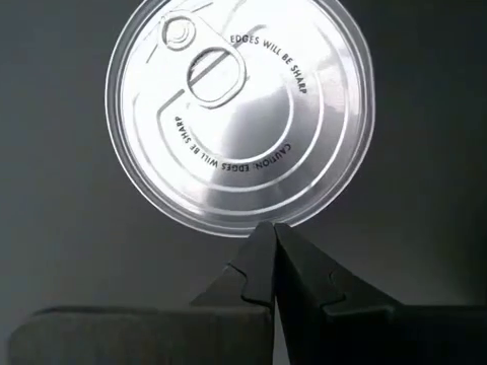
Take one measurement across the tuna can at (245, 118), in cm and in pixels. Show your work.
Physical span ≈ 10.4 cm
Endpoints: (107, 118), (373, 118)
Apparent span = 373 − 107 = 266 px
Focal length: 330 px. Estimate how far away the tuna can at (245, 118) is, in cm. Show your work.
Distance = focal length × physical span / apparent span = 330 × 10.4 / 266 = 12.9 cm
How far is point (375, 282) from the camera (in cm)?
13.6
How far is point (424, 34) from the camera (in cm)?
12.1
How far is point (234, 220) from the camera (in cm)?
13.4
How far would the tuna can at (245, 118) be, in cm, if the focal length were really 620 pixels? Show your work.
Distance = focal length × physical span / apparent span = 620 × 10.4 / 266 = 24.2 cm
